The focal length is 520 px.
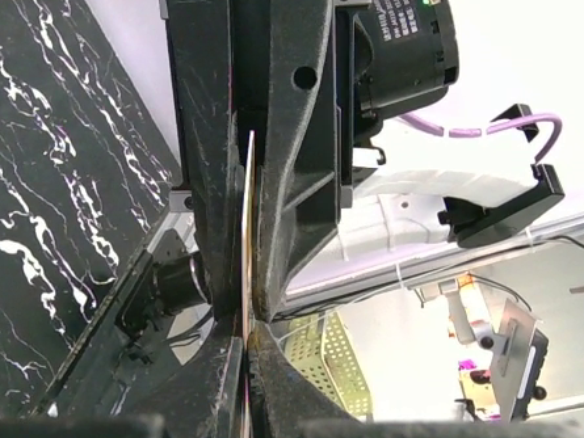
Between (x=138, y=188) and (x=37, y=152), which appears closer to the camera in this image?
(x=37, y=152)

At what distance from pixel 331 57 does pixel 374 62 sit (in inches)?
3.10

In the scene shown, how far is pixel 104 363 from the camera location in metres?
0.476

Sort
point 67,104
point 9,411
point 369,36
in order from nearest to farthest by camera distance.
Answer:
point 369,36
point 9,411
point 67,104

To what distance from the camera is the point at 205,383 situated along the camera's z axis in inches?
3.53

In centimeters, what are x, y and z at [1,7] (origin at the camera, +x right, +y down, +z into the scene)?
(-29.5, -21.6, 51.5)

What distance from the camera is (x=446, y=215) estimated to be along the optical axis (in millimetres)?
516

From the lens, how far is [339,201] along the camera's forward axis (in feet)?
0.692

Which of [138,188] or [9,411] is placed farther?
[138,188]

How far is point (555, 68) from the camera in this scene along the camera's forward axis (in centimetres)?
72.5

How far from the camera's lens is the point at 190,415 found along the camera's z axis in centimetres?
7.4

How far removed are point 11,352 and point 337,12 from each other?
34.6 centimetres

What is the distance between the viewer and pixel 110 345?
494 mm

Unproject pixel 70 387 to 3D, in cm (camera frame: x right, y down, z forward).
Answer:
(-19.4, 14.7, 42.6)

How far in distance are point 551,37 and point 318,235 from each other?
650 millimetres

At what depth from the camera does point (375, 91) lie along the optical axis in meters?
0.275

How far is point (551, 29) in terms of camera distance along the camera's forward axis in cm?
70.5

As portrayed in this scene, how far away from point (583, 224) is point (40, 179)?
0.733 m

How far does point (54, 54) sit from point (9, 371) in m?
0.368

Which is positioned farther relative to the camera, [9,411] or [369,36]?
[9,411]

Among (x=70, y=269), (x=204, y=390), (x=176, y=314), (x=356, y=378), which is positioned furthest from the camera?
(x=356, y=378)

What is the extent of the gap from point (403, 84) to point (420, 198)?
0.877ft

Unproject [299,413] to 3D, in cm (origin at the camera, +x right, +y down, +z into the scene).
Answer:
(0.1, 3.0, 7.6)
